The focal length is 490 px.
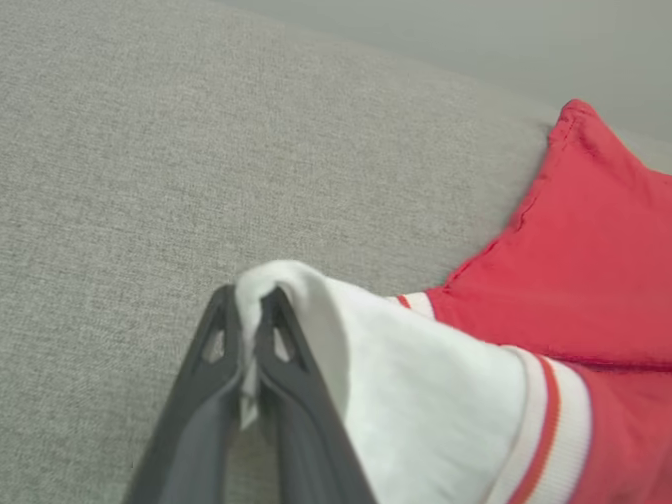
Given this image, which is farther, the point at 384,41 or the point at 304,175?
the point at 384,41

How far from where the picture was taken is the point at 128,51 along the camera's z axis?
0.862ft

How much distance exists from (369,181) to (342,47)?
0.585 feet

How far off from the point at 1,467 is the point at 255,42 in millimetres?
299

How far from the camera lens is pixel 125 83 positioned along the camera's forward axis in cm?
23.9

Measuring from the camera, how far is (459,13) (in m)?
0.663

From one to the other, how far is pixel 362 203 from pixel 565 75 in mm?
616

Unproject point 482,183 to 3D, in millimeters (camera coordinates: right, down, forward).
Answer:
(79, -38, 296)

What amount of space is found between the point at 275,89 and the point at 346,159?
0.223ft

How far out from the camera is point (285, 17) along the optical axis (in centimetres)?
63.9

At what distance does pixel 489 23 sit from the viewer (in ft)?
2.222

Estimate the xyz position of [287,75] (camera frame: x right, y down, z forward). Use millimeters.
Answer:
(-31, -111, 308)

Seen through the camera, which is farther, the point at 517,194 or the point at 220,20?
the point at 220,20

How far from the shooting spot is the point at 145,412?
0.139 m

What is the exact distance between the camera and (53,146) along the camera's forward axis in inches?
7.47

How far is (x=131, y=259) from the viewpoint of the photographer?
169mm

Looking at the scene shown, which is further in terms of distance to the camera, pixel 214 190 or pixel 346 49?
pixel 346 49
